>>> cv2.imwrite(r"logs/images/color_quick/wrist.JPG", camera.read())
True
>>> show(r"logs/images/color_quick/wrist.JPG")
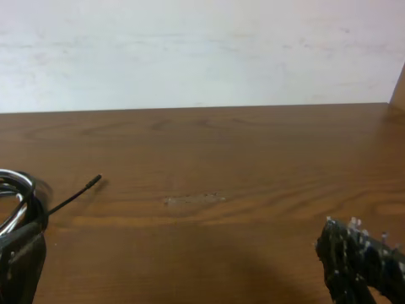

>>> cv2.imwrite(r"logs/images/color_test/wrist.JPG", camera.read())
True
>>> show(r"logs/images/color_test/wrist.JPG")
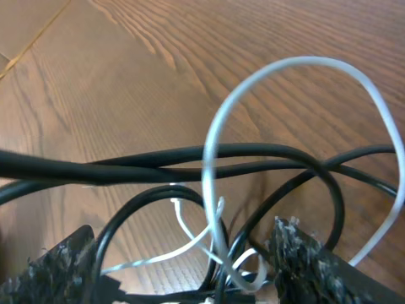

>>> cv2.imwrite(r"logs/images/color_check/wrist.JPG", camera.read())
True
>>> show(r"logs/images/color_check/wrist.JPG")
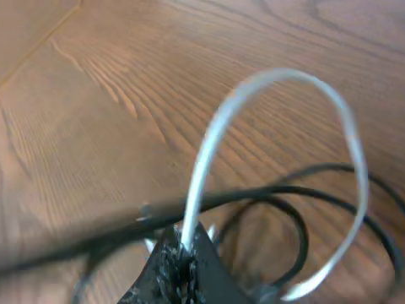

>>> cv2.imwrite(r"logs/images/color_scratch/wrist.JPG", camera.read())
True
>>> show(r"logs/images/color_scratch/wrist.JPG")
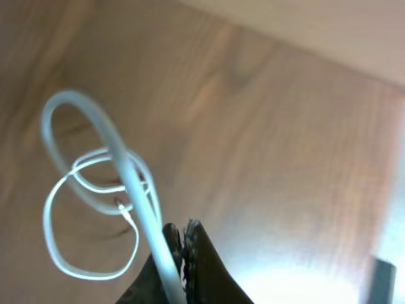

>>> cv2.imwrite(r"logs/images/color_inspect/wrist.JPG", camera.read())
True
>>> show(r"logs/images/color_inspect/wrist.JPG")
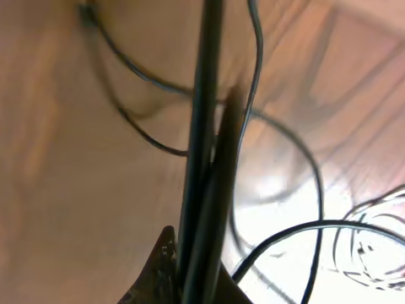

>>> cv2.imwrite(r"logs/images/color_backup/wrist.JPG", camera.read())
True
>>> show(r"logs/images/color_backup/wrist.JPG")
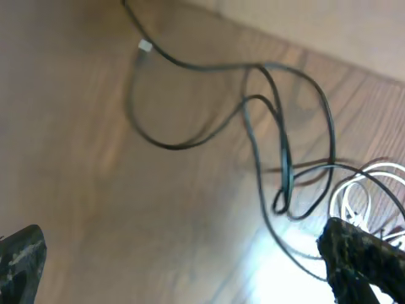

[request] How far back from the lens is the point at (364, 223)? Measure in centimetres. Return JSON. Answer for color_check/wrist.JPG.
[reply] {"estimate_cm": 21.3}
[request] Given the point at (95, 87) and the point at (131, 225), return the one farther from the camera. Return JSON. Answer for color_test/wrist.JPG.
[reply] {"estimate": "point at (95, 87)"}
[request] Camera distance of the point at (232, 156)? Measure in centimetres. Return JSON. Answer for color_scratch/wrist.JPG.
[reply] {"estimate_cm": 35.9}
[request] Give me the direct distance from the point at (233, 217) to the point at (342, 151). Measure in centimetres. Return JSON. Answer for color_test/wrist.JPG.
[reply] {"estimate_cm": 10.3}
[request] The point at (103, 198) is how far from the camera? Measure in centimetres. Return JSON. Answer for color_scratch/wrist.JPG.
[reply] {"estimate_cm": 32.5}
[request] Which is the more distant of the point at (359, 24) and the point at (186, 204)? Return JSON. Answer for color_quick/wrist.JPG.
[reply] {"estimate": "point at (359, 24)"}
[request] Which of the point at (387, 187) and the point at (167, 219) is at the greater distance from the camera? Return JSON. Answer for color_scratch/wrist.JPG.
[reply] {"estimate": "point at (387, 187)"}
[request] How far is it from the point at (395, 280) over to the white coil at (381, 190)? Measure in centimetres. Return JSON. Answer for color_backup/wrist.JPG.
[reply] {"estimate_cm": 35.2}
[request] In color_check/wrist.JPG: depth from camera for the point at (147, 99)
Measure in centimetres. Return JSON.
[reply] {"estimate_cm": 38.2}
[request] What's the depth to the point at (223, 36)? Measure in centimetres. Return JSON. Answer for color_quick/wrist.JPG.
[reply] {"estimate_cm": 55.2}
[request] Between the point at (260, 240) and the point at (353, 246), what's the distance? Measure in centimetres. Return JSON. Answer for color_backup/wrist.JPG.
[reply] {"estimate_cm": 31.8}
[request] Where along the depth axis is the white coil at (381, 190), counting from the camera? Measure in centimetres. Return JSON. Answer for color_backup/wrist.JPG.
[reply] {"estimate_cm": 37.0}
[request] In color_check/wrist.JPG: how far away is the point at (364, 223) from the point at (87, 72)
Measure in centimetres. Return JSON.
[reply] {"estimate_cm": 48.4}
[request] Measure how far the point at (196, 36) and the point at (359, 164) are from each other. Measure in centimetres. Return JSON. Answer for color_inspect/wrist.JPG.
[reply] {"estimate_cm": 18.2}
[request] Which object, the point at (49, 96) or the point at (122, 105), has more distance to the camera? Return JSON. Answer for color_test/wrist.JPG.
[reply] {"estimate": "point at (49, 96)"}
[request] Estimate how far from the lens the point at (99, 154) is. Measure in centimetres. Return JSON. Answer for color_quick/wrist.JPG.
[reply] {"estimate_cm": 44.1}
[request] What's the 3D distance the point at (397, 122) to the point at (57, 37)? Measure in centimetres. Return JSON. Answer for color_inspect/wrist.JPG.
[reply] {"estimate_cm": 30.3}
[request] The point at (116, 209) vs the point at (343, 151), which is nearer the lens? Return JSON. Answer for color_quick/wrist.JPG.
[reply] {"estimate": "point at (116, 209)"}
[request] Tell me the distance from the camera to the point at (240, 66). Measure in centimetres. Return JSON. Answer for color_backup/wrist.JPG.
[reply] {"estimate_cm": 38.1}
